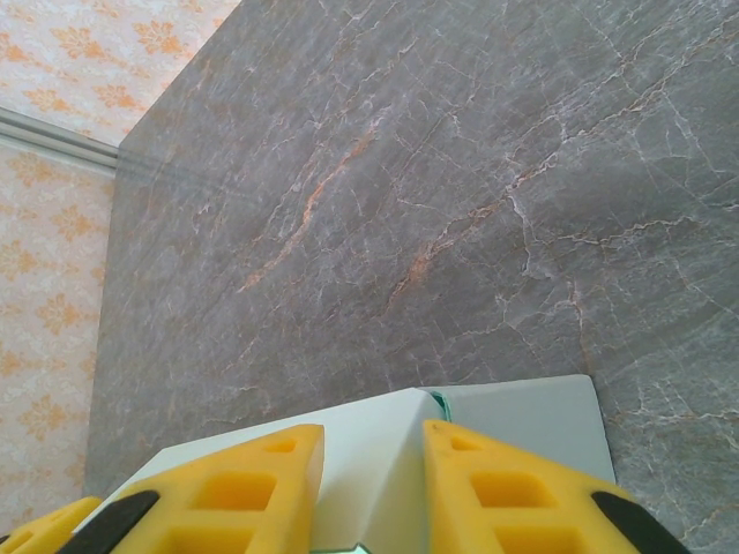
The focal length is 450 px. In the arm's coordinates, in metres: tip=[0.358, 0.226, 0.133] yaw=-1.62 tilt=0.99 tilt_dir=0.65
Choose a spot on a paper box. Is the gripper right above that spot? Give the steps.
Paper box: at (520, 410)
Where the gripper would land: (382, 442)
Gap right in the image ≈ 0.003 m
Gap up in the image ≈ 0.004 m
Image right, in the arm's axes = (cos(yaw), sin(yaw)) = (cos(-1.62), sin(-1.62)) = (-0.049, -0.999)
Image up, in the arm's axes = (-sin(yaw), cos(yaw)) = (0.999, -0.049)
Move = gap right * image right + gap up * image up = 0.003 * (-0.049, -0.999) + 0.004 * (0.999, -0.049) = (0.004, -0.003) m
Goal = tip + move = (0.358, 0.226) + (0.004, -0.003) = (0.362, 0.223) m
Distance to move = sqrt(0.004^2 + (-0.003)^2) = 0.005 m
Lined up (within 0.02 m)? 0.005 < 0.02, so yes
